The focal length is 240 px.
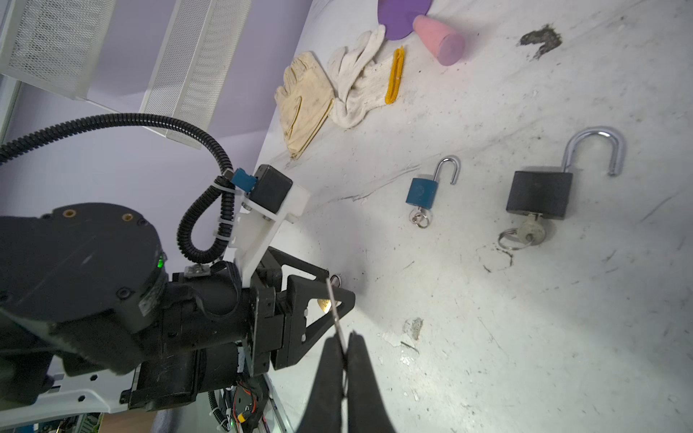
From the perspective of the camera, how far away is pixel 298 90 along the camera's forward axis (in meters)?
0.50

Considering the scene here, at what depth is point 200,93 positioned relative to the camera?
1.362 feet

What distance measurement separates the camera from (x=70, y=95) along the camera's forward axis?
34.5 centimetres

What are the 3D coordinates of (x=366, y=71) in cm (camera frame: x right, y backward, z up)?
(3.4, -33.9, 18.0)

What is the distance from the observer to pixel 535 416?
147 millimetres

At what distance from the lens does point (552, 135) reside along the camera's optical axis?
0.17 meters

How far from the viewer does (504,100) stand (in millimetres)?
205

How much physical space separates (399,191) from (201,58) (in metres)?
0.38

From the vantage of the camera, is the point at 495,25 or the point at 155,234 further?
the point at 495,25

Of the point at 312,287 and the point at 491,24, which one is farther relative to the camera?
the point at 491,24

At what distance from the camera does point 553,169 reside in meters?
0.17

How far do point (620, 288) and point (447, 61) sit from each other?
202 mm

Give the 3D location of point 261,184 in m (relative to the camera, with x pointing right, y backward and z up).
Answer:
(-0.062, -0.188, 0.018)

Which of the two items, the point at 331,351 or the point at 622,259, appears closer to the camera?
the point at 331,351

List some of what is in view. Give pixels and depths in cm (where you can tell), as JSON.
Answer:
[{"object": "thin silver key", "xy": [334, 307]}, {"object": "black padlock", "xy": [540, 195], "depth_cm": 16.3}, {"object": "blue padlock", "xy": [423, 192], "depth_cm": 22.8}]

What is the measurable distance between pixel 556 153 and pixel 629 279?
82mm

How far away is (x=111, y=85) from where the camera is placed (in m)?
0.45

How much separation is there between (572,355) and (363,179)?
0.23 meters
